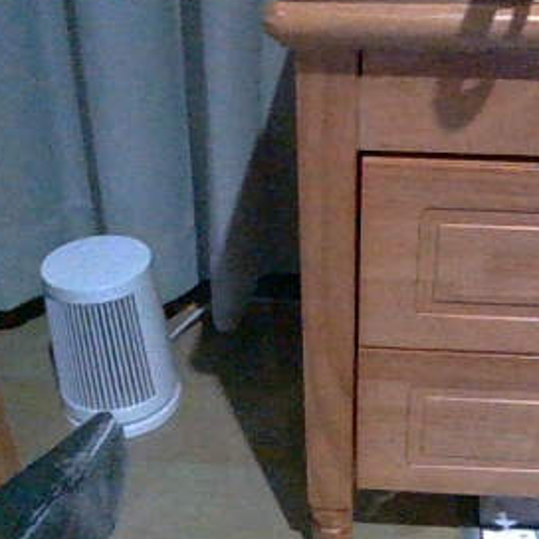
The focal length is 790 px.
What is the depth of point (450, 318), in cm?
51.8
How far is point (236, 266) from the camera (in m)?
0.926
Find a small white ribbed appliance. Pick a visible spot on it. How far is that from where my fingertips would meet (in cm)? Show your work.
Where the fingertips would meet: at (437, 448), depth ~ 10.2 cm
Small white ribbed appliance: at (111, 345), depth ~ 83.0 cm
Forward = object depth - fingertip depth = 83.0 - 10.2 = 72.8 cm
Right of the fingertips ~ -27.7 cm
Down from the fingertips ~ 4.5 cm
Distance = sqrt(forward**2 + right**2 + down**2) = sqrt(72.8**2 + (-27.7)**2 + 4.5**2) = 78.0 cm
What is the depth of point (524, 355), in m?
0.533
